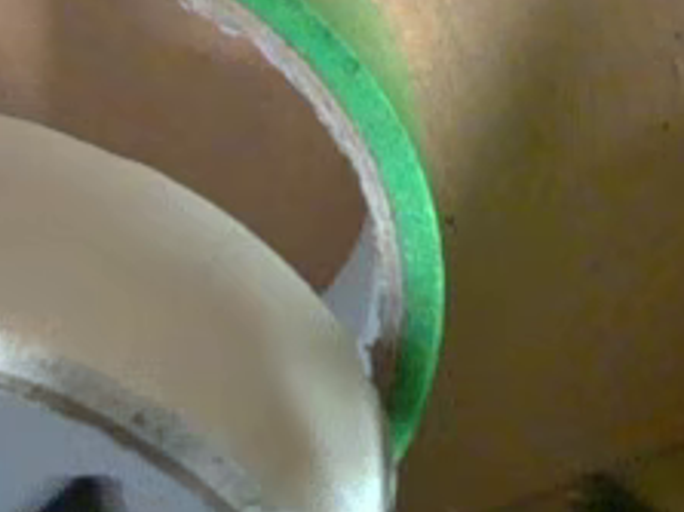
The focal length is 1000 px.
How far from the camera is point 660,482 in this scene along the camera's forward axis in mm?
168

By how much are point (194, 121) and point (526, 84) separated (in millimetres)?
51

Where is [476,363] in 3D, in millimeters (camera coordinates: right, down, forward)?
(23, 18, 168)

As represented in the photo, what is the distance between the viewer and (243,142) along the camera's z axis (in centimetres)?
15.3

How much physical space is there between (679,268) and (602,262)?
0.50 inches

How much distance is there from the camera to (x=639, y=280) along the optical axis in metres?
0.162

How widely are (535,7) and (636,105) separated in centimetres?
2.2

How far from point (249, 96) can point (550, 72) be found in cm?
4.6

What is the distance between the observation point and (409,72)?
0.148 m

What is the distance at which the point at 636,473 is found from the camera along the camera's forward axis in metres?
0.173

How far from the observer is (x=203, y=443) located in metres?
0.079

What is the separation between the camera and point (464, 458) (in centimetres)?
17.6

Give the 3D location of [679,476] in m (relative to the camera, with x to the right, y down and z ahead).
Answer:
(0.056, 0.037, 0.168)

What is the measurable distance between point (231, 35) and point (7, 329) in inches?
3.22

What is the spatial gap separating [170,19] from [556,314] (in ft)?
0.254

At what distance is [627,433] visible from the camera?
0.173m

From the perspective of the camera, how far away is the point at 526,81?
0.489 ft

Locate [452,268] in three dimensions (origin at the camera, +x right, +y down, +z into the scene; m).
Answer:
(0.018, 0.002, 0.162)
